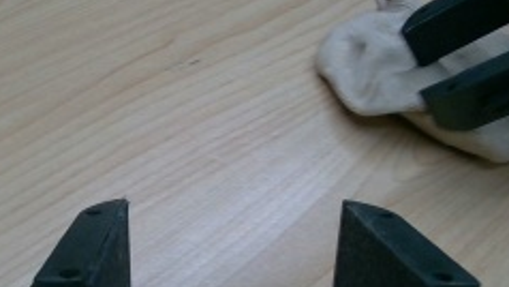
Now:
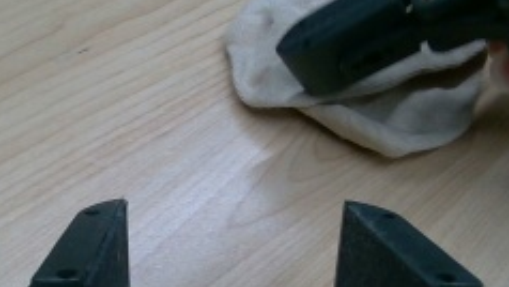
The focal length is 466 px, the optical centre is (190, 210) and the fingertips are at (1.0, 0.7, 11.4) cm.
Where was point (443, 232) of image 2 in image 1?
out of view
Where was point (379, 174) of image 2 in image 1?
[477, 178]
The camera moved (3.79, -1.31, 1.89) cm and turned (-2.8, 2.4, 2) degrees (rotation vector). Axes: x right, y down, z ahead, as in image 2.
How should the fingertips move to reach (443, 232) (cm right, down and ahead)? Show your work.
Same point in image 1: out of view, so can't triangulate
Depth: about 16.1 cm
Right of the camera = (x - centre x) * depth / focal length = (443 - 190) * 16.1 / 466 = 8.7 cm
Down from the camera = (y - centre y) * depth / focal length = (232 - 210) * 16.1 / 466 = 0.8 cm
Offset = (right, down, depth) - fingertips = (8.7, 0.8, 16.1) - (1.0, 0.7, 11.4) = (7.7, 0.1, 4.7) cm
Is that point where the fingertips would close? no
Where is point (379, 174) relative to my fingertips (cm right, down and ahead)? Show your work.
Same point in image 1: (477, 178)
Lens distortion: small
Corrected for the turn = (477, 178) rotated by (2.8, -2.4, -2) degrees = (450, 147)
Disparity in x = 450 - 379 = 71 px
Pixels from centre = 450 - 190 = 260 px
Depth = (focal length * move right - pixels from centre * move ahead) / disparity = (466 * 3.79 - 260 * 1.89) / 71 = (1766.14 - 491.4) / 71 = 1274.74 / 71 = 18.0 cm
Right of the camera = (x - centre x) * depth / focal length = (379 - 190) * 18.0 / 466 = 7.3 cm
Down from the camera = (y - centre y) * depth / focal length = (174 - 210) * 18.0 / 466 = -1.4 cm
Offset = (right, down, depth) - fingertips = (7.3, -1.4, 18.0) - (1.0, 0.7, 11.4) = (6.3, -2.1, 6.6) cm
Is that point where the fingertips would close? no
